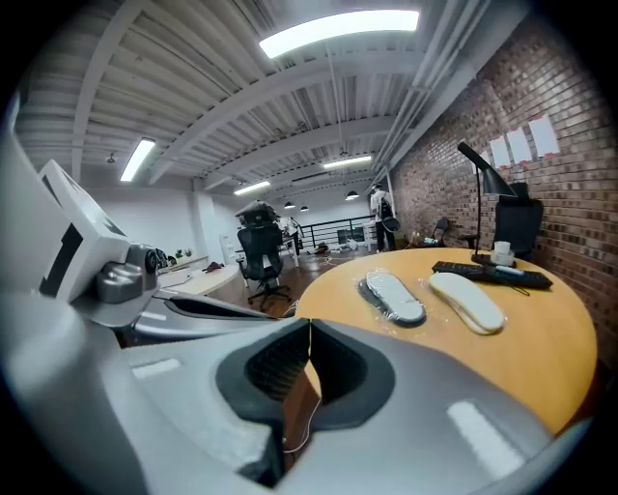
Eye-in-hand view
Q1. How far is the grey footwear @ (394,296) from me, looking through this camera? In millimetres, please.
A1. around 350 millimetres

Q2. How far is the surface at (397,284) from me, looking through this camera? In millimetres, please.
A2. around 395 millimetres

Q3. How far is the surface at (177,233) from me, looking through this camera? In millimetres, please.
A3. around 2900 millimetres

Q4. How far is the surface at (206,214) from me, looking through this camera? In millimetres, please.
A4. around 3605 millimetres

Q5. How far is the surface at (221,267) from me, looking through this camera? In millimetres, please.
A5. around 1241 millimetres

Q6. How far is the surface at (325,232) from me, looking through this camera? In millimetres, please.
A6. around 5063 millimetres

